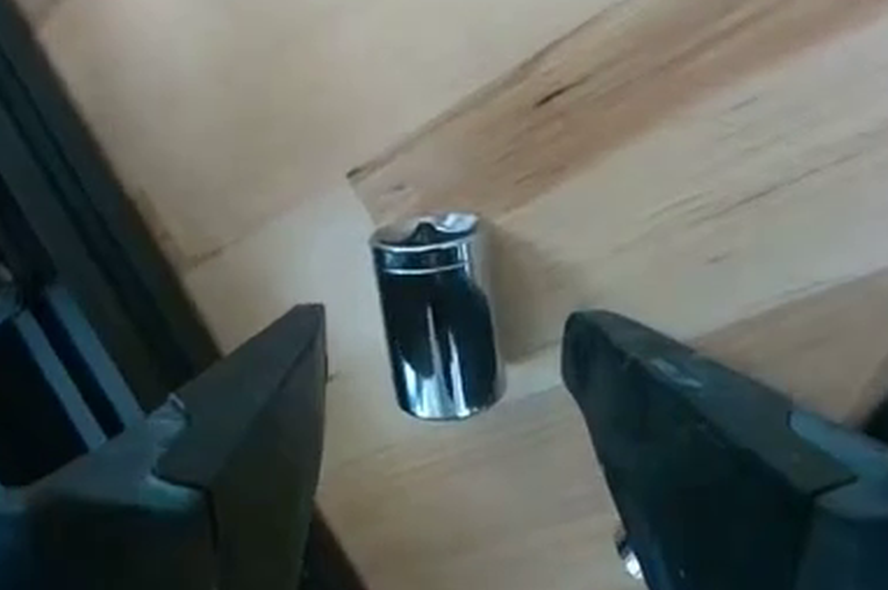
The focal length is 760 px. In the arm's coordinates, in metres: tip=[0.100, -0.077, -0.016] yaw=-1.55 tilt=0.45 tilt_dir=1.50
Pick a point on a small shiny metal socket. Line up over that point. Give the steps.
Small shiny metal socket: at (438, 319)
Where the gripper would land: (459, 335)
Offset right in the picture ≈ -0.001 m
Offset up in the picture ≈ 0.007 m
Picture right, in the arm's axes = (cos(yaw), sin(yaw)) = (cos(-1.55), sin(-1.55)) = (0.021, -1.000)
Picture up, in the arm's axes = (-sin(yaw), cos(yaw)) = (1.000, 0.021)
Move = offset right * picture right + offset up * picture up = -0.001 * (0.021, -1.000) + 0.007 * (1.000, 0.021) = (0.007, 0.001) m
Target = tip + move = (0.100, -0.077) + (0.007, 0.001) = (0.107, -0.076) m
Length of the move = sqrt(0.007^2 + 0.001^2) = 0.007 m
Lined up before the move (within 0.02 m)? 0.007 < 0.02, so yes
